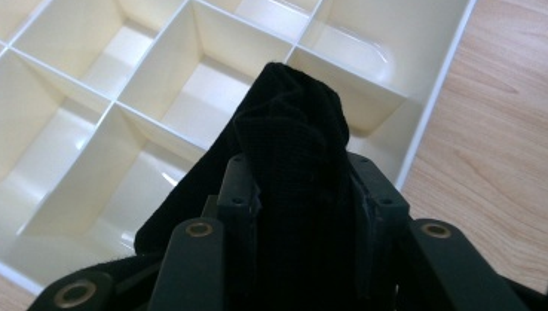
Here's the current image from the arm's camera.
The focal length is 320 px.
Question: Find the distance between the surface at (358, 109) and the camera.
Answer: 17.0 centimeters.

Question: If I'm looking through this camera, how far away is the surface at (168, 43)?
Answer: 16.0 centimeters.

Question: what's the real distance the surface at (155, 64) to the surface at (358, 109)
Answer: 10.6 centimeters.

Question: Can you tell me whether the surface at (11, 151) or the surface at (544, 136) is closer to the camera?
Answer: The surface at (11, 151).

Question: How far back from the lens is the surface at (155, 64)?
Answer: 15.8 centimeters.

